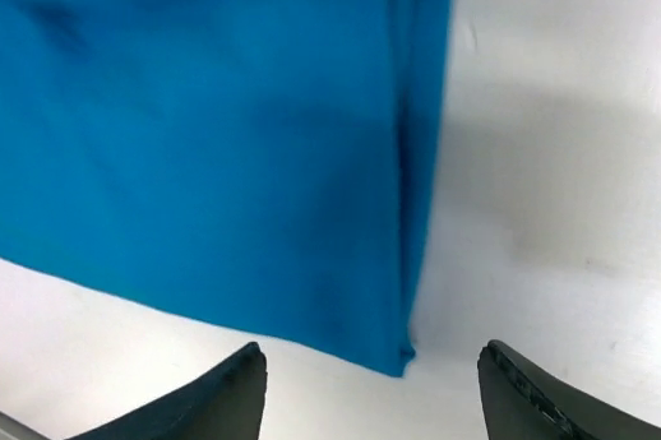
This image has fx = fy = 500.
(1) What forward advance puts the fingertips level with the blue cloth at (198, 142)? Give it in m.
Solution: Something like 0.078 metres.
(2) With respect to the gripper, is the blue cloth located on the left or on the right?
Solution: Looks like left.
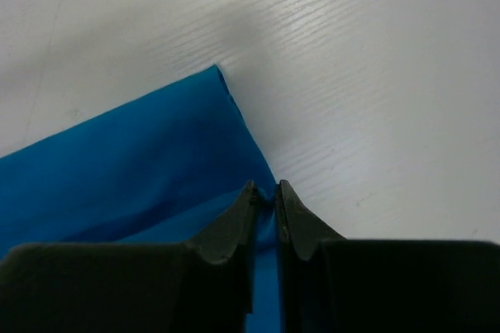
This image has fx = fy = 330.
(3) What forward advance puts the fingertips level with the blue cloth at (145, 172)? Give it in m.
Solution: Something like 0.021 metres.
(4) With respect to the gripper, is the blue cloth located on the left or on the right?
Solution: Looks like left.
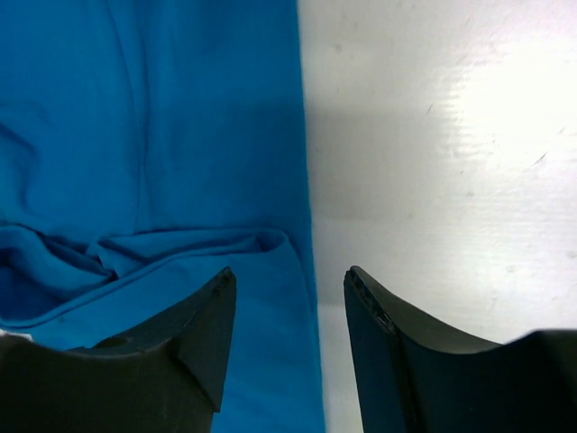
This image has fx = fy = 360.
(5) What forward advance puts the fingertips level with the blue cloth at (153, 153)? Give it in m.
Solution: Something like 0.067 metres.
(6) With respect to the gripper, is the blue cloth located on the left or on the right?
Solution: Looks like left.
